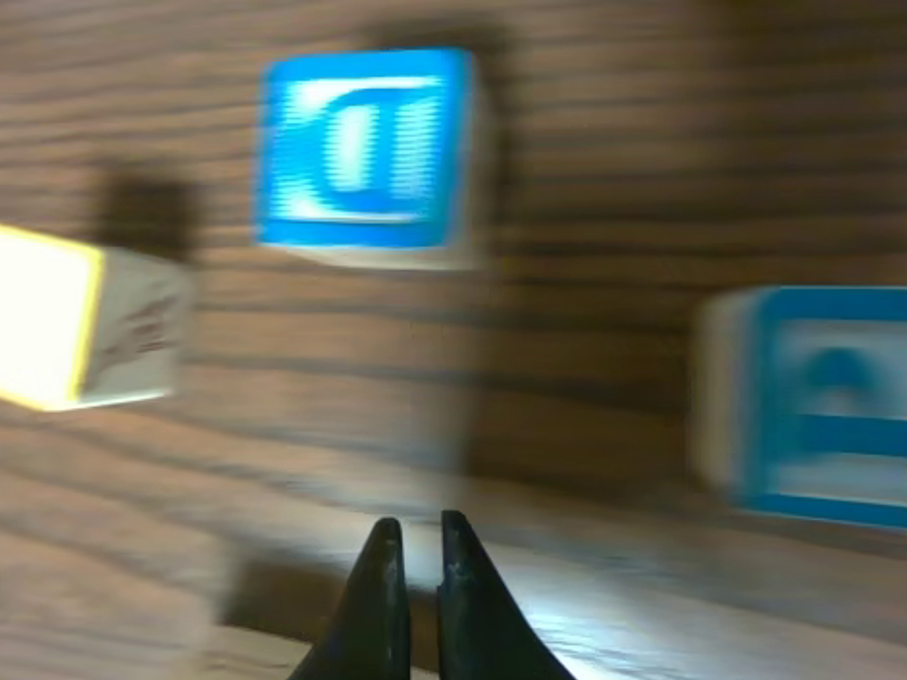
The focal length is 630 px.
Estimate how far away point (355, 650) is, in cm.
6.1
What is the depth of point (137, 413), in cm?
14.3
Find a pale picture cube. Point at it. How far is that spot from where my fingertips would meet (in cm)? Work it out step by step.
Where the fingertips would meet: pixel (402, 573), depth ≈ 9.5 cm
Pale picture cube: pixel (70, 309), depth ≈ 11.2 cm
Forward = object depth - fingertip depth = 11.2 - 9.5 = 1.7 cm
Right of the fingertips ≈ -6.0 cm
Down from the fingertips ≈ -4.1 cm
Total distance = √(forward² + right² + down²) = √(1.7² + (-6.0)² + (-4.1)²) = 7.5 cm
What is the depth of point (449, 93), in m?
0.092
